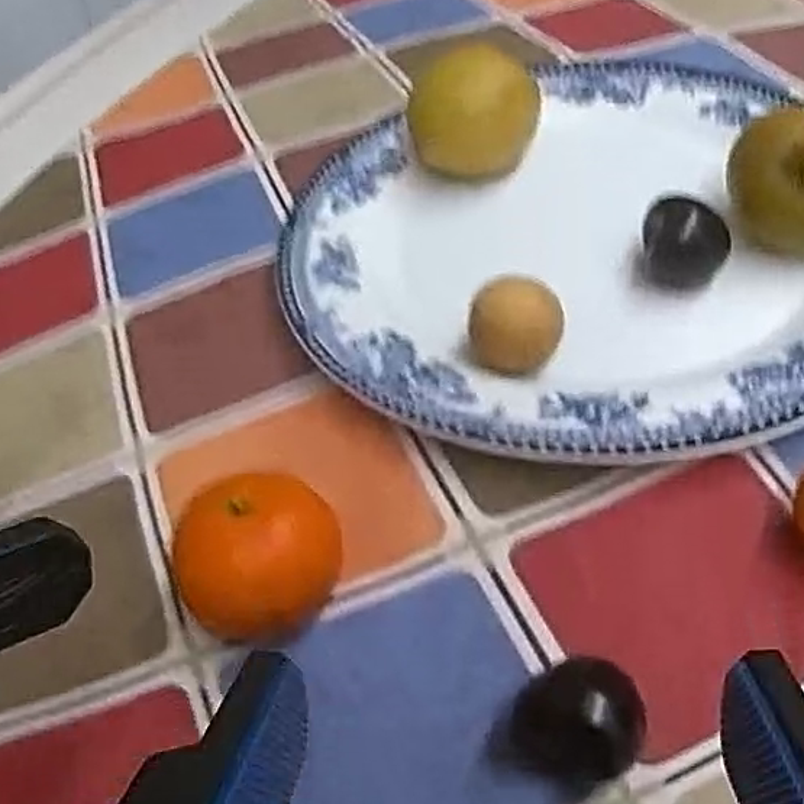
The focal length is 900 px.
- Is the dark plum too wide for fingers limited to a 61 mm opening?
- no
- hey, quick one: which side does the dark plum need to scoot toward to be centred horizontally in the picture?
- left
